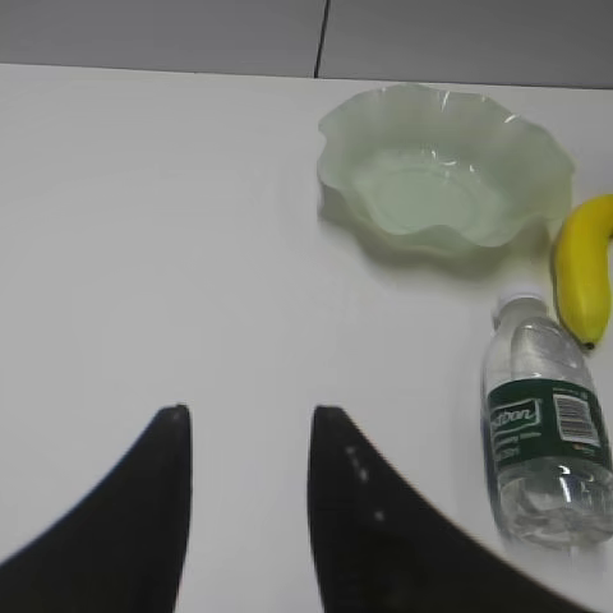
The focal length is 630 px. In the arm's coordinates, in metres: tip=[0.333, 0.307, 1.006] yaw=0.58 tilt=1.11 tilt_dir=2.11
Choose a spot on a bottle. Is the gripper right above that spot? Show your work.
Bottle: at (560, 501)
Where the gripper would land: below the picture
Gap right in the picture: about 0.181 m
Gap up in the picture: about 0.082 m
Picture right, in the arm's axes = (cos(yaw), sin(yaw)) = (cos(0.58), sin(0.58)) = (0.836, 0.548)
Picture up, in the arm's axes = (-sin(yaw), cos(yaw)) = (-0.548, 0.836)
Move = gap right * picture right + gap up * picture up = 0.181 * (0.836, 0.548) + 0.082 * (-0.548, 0.836) = (0.106, 0.168) m
Target = tip + move = (0.333, 0.307) + (0.106, 0.168) = (0.439, 0.475) m
Length of the move = sqrt(0.106^2 + 0.168^2) = 0.199 m
Lined up (within 0.02 m)? 0.199 >= 0.02, so no
